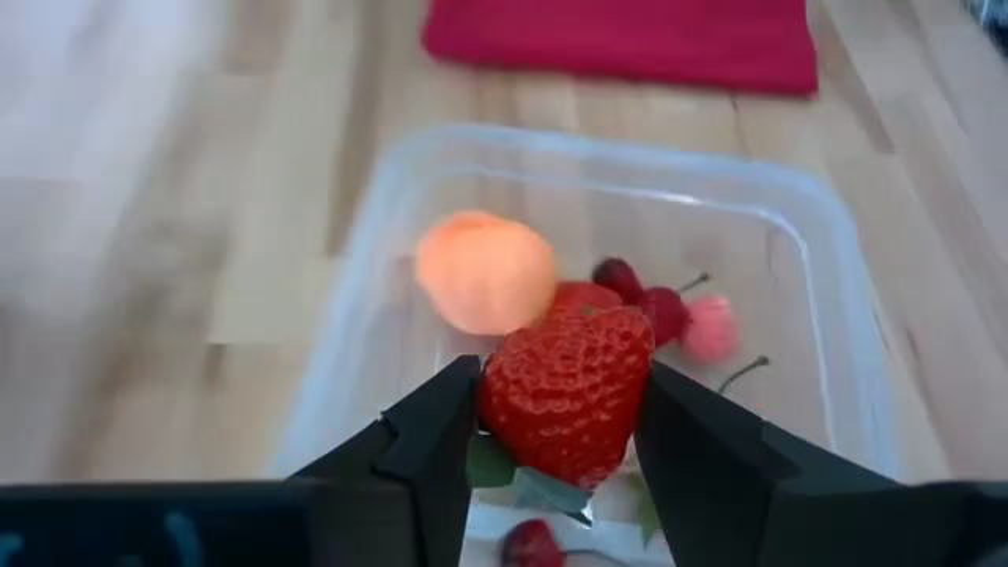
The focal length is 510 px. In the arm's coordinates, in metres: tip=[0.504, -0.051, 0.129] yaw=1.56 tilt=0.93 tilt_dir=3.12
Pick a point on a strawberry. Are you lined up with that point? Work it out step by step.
Strawberry: at (569, 391)
Where the gripper would land if it went straight down: (555, 376)
Gap right in the image ~ 0.001 m
Gap up in the image ~ -0.009 m
Image right, in the arm's axes = (cos(yaw), sin(yaw)) = (cos(1.56), sin(1.56)) = (0.011, 1.000)
Image up, in the arm's axes = (-sin(yaw), cos(yaw)) = (-1.000, 0.011)
Move = gap right * image right + gap up * image up = 0.001 * (0.011, 1.000) + (-0.009) * (-1.000, 0.011) = (0.009, 0.001) m
New position = tip + move = (0.504, -0.051) + (0.009, 0.001) = (0.513, -0.050) m
Distance to move = sqrt(0.009**2 + 0.001**2) = 0.009 m
Lined up (within 0.02 m)? 0.009 < 0.02, so yes
